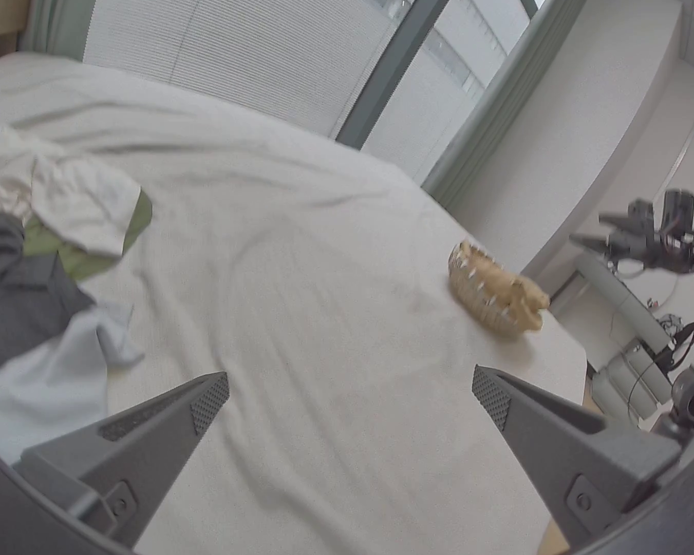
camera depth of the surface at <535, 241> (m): 1.646
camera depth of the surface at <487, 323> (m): 0.535
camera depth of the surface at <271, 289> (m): 0.333
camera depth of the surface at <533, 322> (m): 0.490
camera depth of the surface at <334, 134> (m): 1.353
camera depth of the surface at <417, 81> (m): 1.211
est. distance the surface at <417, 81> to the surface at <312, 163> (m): 1.016
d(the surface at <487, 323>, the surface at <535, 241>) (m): 1.559
